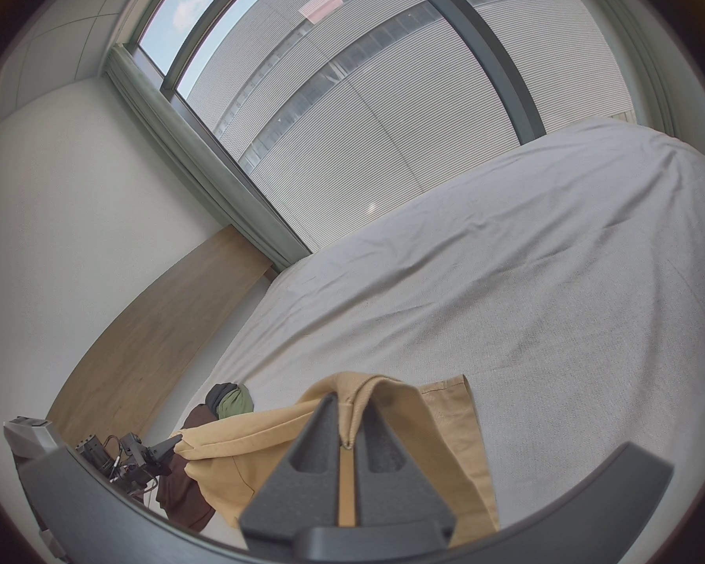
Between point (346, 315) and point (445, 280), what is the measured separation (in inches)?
9.01

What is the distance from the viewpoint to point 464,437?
0.508 feet

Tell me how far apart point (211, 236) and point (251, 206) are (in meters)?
0.344

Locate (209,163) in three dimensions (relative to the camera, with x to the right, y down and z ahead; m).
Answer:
(-0.809, -0.682, 0.909)

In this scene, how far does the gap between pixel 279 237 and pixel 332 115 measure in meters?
0.734

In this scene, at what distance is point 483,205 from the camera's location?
1.507 feet

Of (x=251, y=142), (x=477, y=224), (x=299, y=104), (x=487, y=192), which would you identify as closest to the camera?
(x=477, y=224)

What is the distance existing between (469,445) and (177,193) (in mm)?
1670

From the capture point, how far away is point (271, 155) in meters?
1.005

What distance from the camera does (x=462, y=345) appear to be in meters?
0.241

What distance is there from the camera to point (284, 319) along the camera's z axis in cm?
68.0

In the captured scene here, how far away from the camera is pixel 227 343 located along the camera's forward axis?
948 millimetres

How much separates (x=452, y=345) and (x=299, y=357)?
1.096 feet

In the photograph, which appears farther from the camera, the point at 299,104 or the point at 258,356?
the point at 299,104

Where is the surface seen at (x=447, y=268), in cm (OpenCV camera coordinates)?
(18.2, -2.6, 37.1)

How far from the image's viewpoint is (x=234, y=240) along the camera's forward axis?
45.93 inches

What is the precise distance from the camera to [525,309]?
0.700 ft

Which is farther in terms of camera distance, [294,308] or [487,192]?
[294,308]

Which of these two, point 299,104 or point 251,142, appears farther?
point 251,142

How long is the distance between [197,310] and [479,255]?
1.143 metres

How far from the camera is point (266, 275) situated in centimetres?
130.4

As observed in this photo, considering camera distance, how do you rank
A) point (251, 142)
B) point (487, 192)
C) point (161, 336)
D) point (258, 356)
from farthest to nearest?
point (251, 142)
point (161, 336)
point (258, 356)
point (487, 192)

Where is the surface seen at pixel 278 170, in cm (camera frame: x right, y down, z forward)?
(-42.0, -64.1, 104.4)
